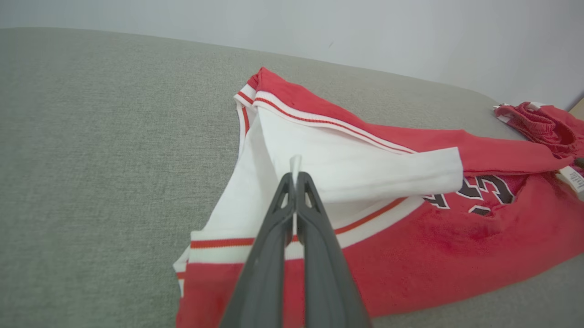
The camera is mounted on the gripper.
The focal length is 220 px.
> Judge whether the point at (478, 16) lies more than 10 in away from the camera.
yes
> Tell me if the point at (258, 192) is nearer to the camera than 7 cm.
no
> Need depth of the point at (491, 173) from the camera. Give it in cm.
around 21.1 cm
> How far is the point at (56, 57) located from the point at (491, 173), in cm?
around 45.0 cm
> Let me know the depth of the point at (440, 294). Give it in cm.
around 13.3 cm
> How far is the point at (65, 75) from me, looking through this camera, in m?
around 0.186 m
